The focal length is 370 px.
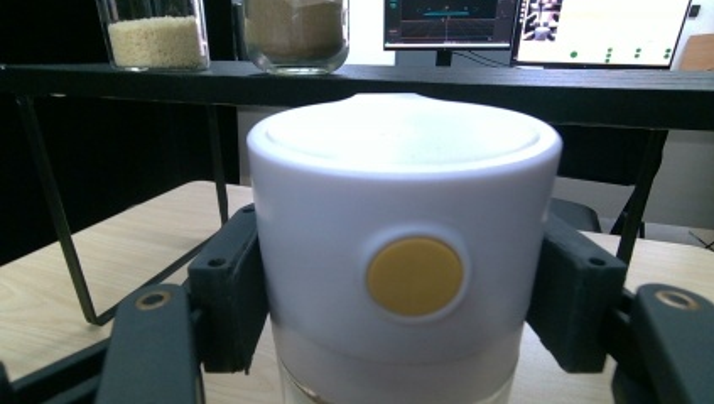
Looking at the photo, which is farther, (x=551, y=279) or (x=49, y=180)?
(x=49, y=180)

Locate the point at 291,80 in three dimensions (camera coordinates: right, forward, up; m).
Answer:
(-0.034, 0.186, 0.062)

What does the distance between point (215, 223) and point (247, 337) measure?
484mm

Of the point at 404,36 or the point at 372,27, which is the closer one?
the point at 404,36

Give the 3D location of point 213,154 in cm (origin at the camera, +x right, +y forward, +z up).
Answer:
(-17.9, 45.6, 5.9)

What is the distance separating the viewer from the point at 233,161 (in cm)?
150.0

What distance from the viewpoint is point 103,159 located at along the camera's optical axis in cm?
139.2

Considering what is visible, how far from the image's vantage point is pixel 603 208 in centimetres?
136.1

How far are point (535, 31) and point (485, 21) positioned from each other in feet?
0.74

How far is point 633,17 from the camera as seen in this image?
4.646 ft

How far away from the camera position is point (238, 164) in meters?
1.51

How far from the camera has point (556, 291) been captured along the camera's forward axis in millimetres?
71

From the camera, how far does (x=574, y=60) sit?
1525 mm

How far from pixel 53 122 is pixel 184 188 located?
93.7cm

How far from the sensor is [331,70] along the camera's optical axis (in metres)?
0.21

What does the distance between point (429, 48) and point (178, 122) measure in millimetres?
1180

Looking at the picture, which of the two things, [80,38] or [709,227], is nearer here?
[80,38]
